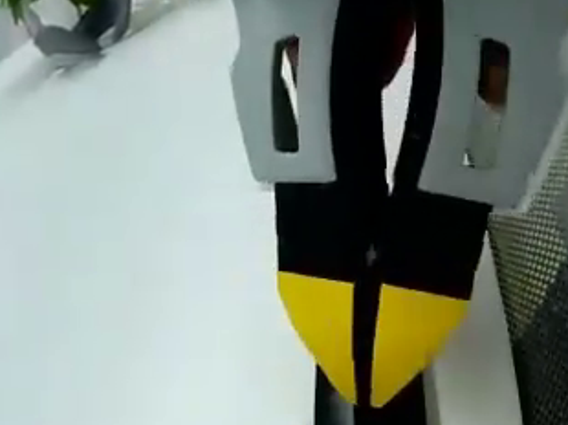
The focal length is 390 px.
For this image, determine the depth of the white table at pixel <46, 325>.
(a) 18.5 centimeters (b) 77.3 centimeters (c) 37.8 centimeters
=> a
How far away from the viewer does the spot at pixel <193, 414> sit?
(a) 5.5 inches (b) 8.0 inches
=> a
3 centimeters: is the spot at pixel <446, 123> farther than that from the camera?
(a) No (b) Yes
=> b
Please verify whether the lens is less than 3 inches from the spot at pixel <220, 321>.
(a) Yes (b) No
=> b
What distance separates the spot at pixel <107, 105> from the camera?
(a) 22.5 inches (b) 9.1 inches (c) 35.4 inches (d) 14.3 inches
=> d
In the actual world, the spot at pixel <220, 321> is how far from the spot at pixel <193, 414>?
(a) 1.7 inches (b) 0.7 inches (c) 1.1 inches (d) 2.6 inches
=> a
